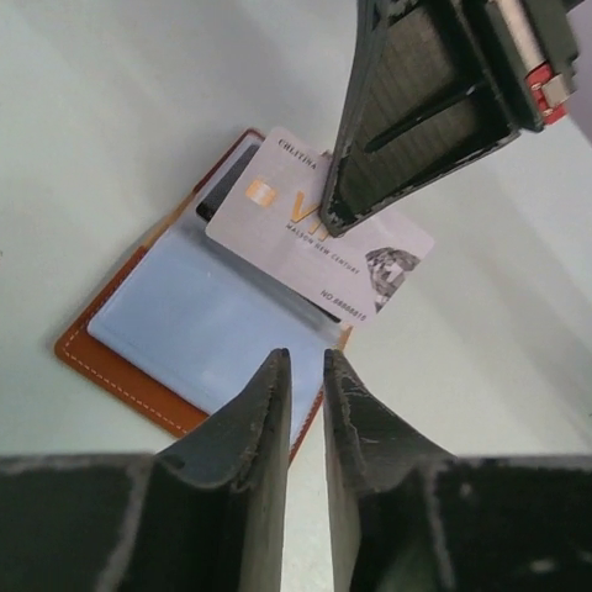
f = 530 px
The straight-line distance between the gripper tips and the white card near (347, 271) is 9.1 centimetres.
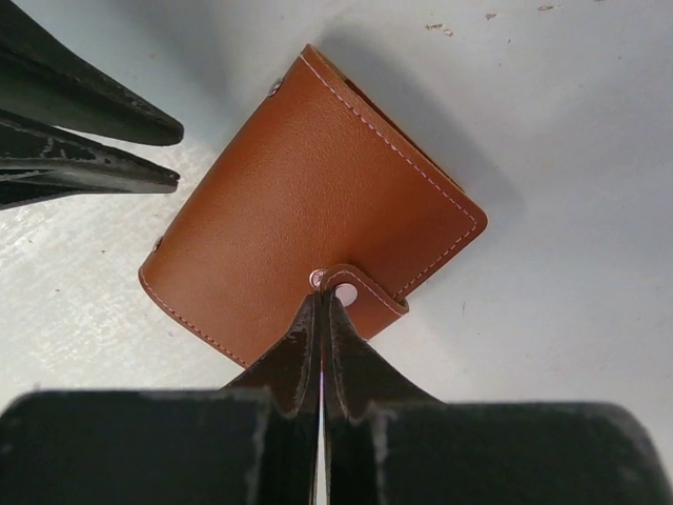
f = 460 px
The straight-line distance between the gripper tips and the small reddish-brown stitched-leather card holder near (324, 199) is 3.4 centimetres.
